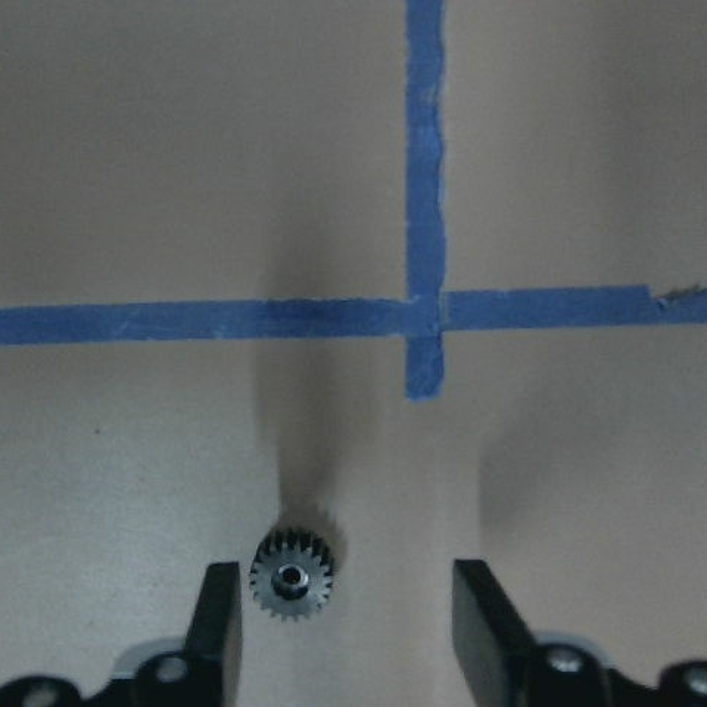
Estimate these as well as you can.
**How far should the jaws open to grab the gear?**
0.8 inches

